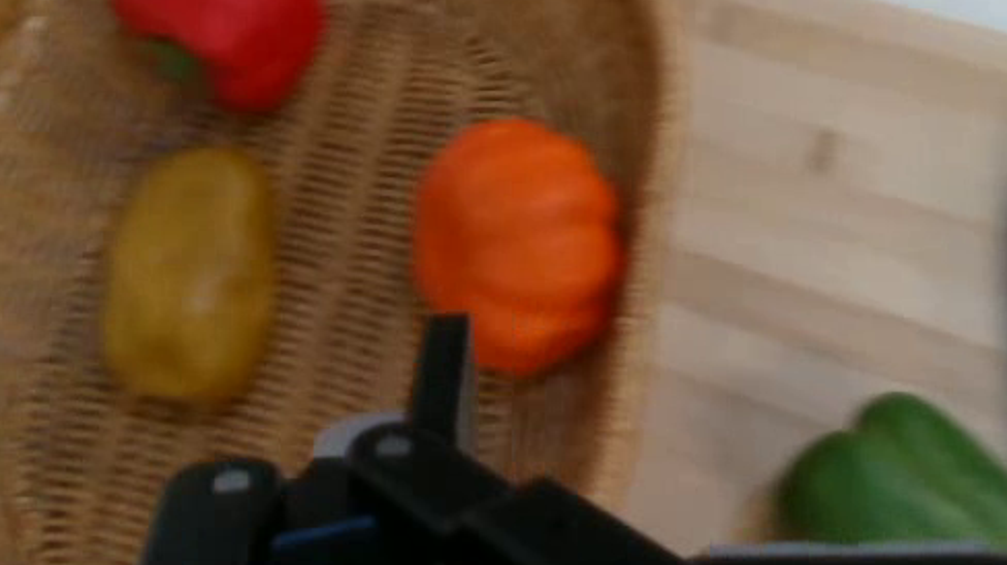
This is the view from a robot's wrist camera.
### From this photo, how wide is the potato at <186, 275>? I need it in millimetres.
My estimate is 55 mm.

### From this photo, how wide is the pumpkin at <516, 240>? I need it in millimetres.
My estimate is 70 mm.

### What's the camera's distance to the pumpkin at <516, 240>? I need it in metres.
Approximately 0.383 m.

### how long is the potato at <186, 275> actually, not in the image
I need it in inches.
Looks like 3.4 in.

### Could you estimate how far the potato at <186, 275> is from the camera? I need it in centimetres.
Somewhere near 40.3 cm.

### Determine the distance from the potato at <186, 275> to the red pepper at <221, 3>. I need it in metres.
I get 0.104 m.

